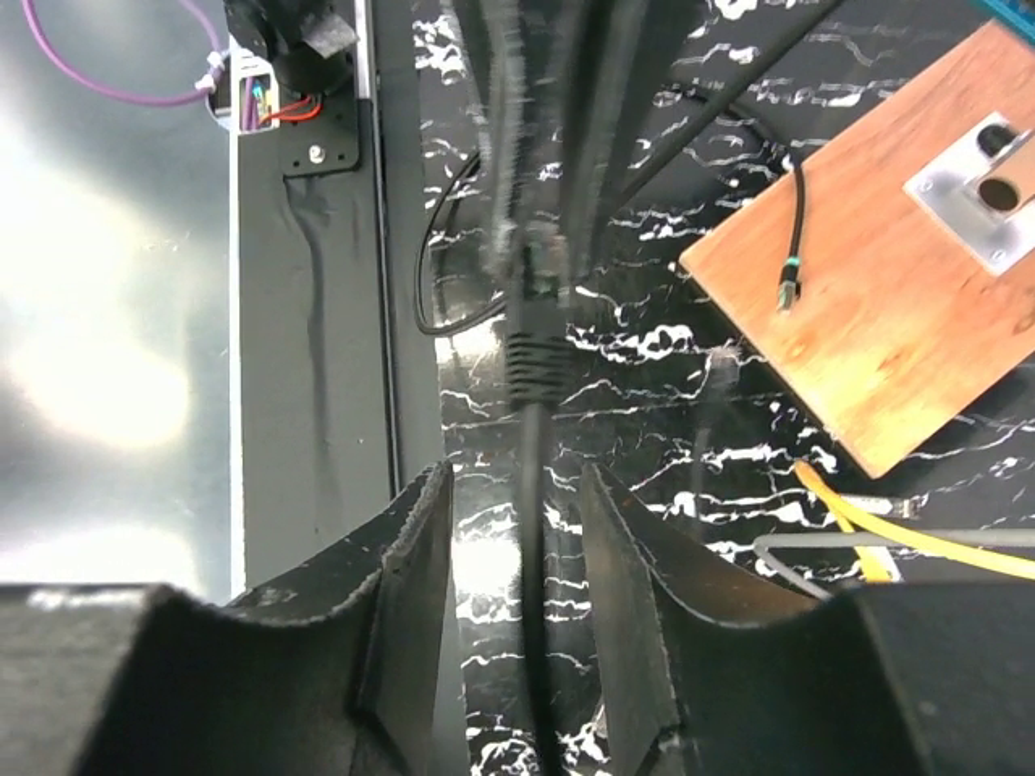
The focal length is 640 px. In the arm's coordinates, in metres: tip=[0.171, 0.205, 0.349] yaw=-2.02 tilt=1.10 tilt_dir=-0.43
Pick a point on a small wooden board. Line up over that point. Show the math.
Small wooden board: at (899, 330)
Going straight down, the gripper lands at: (516, 477)
Gap right in the image ≈ 0.273 m
Gap up in the image ≈ 0.137 m
Image right, in the arm's axes = (cos(yaw), sin(yaw)) = (cos(-2.02), sin(-2.02)) = (-0.434, -0.901)
Image up, in the arm's axes = (-sin(yaw), cos(yaw)) = (0.901, -0.434)
Move = gap right × image right + gap up × image up = 0.273 × (-0.434, -0.901) + 0.137 × (0.901, -0.434) = (0.005, -0.305) m
Goal = tip + move = (0.171, 0.205) + (0.005, -0.305) = (0.176, -0.100) m
Length of the move = √(0.005² + (-0.305)²) = 0.305 m
Lined up before the move (within 0.02 m)? 0.305 ≥ 0.02, so no
